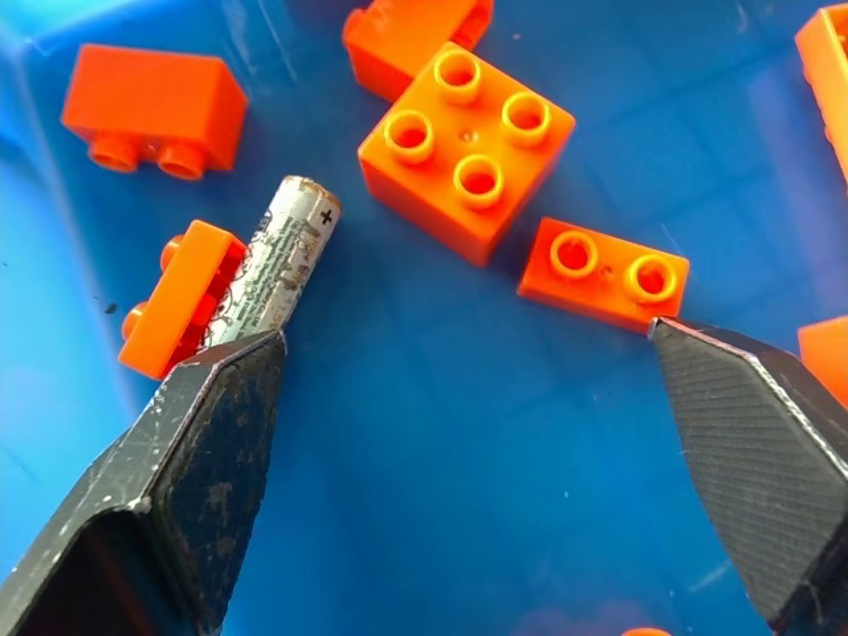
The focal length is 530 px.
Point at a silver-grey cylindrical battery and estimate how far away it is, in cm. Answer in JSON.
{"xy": [280, 259], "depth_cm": 10.7}
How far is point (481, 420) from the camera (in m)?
0.111
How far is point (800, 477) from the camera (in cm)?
6.2
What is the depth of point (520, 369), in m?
0.113
